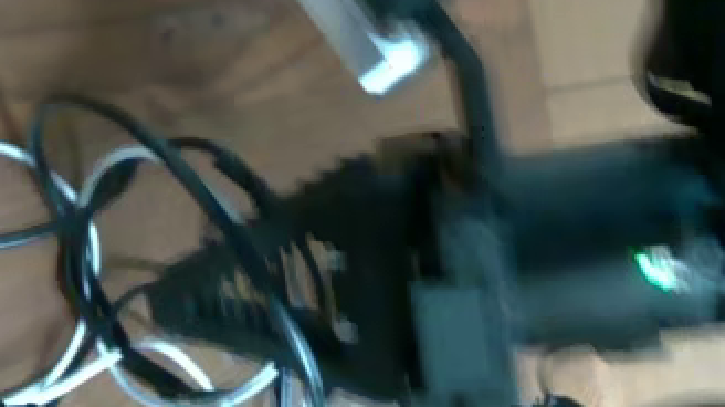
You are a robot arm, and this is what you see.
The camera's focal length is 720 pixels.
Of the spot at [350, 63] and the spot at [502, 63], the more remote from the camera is the spot at [502, 63].
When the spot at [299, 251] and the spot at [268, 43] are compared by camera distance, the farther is the spot at [268, 43].
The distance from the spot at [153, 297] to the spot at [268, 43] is 22.1 centimeters.
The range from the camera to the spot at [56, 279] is 27.1 centimeters.
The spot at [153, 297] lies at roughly 21.3 centimeters from the camera.
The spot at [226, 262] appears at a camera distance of 20.5 centimeters.
